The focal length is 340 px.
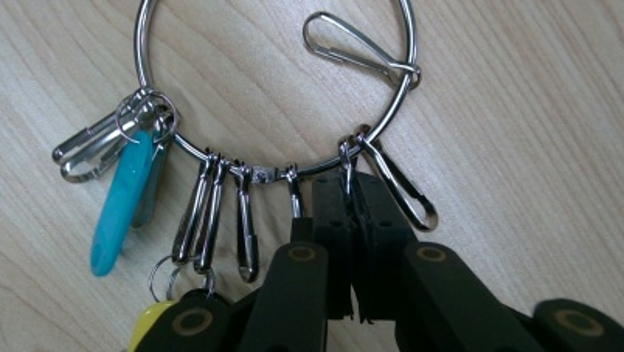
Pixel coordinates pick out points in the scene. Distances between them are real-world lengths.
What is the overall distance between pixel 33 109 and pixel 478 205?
151mm

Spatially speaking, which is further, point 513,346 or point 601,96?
point 601,96

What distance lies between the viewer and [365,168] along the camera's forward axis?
0.359 ft

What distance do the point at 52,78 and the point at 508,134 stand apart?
15.1cm

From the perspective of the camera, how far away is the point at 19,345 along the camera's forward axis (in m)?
0.117

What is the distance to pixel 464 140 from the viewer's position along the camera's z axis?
108 mm

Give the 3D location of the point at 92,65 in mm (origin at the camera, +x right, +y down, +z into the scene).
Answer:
(-73, -36, 112)

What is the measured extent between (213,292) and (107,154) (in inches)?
2.29

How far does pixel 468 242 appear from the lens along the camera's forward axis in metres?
0.110

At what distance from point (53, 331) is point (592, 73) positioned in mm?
198

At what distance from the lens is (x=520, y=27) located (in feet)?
0.346

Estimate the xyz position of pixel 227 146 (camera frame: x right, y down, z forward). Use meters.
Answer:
(-0.028, -0.010, 0.112)

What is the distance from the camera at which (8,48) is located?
112mm

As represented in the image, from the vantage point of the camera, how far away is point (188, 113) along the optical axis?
0.112 meters

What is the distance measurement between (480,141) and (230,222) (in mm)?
86

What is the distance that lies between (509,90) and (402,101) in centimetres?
3.4

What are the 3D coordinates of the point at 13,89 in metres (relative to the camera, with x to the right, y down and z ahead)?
(-0.099, -0.029, 0.113)

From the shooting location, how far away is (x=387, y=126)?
0.356ft

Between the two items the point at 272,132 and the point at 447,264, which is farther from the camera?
the point at 272,132

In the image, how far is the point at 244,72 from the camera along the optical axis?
11.0 cm

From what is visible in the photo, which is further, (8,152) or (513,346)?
(8,152)
